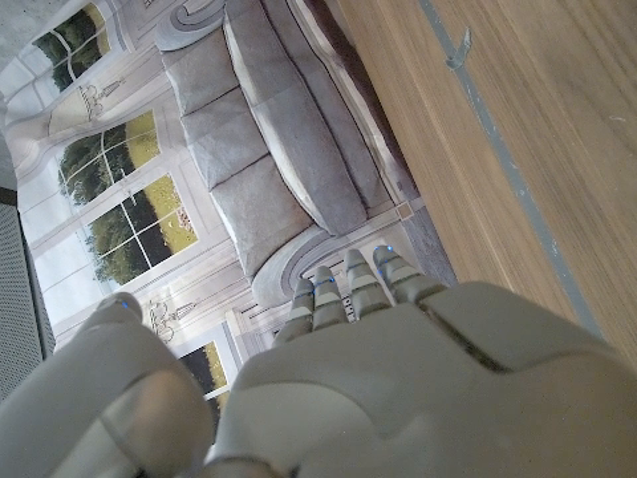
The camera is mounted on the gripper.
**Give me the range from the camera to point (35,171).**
Approximately 664 millimetres.

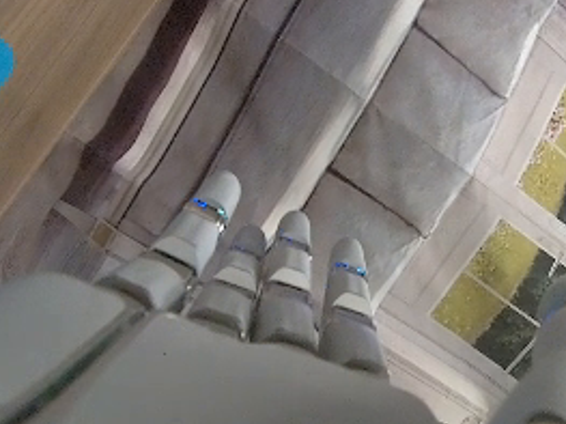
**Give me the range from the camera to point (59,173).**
Approximately 562 millimetres.

